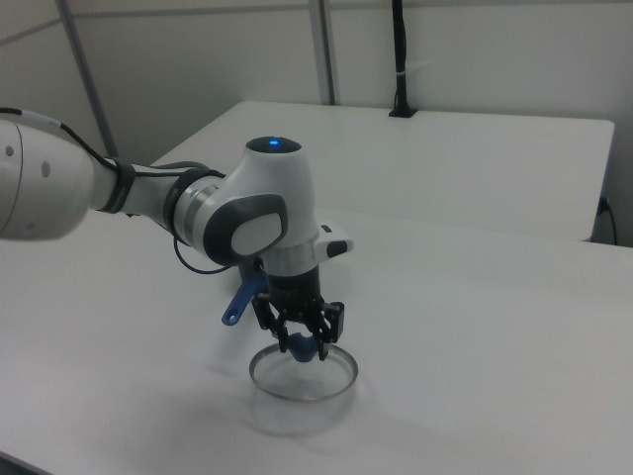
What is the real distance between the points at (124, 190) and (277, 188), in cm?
18.3
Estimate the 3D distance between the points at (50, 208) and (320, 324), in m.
0.450
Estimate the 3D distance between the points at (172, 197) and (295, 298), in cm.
21.8
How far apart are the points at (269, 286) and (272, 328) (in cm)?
10.6
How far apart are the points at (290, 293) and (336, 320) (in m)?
0.081
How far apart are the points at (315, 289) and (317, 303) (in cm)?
2.4
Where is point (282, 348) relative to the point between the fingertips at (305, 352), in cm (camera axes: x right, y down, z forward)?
-3.5, -0.6, -0.2
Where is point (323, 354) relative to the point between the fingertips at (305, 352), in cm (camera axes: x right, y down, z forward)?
2.9, -0.2, -2.5
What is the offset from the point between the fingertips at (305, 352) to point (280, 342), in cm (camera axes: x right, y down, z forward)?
-3.8, -1.7, -0.7
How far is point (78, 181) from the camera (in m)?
0.564
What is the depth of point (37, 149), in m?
0.537
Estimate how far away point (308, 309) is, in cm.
86.4
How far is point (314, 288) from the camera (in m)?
0.841
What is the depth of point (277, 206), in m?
0.727
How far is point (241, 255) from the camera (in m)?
0.712
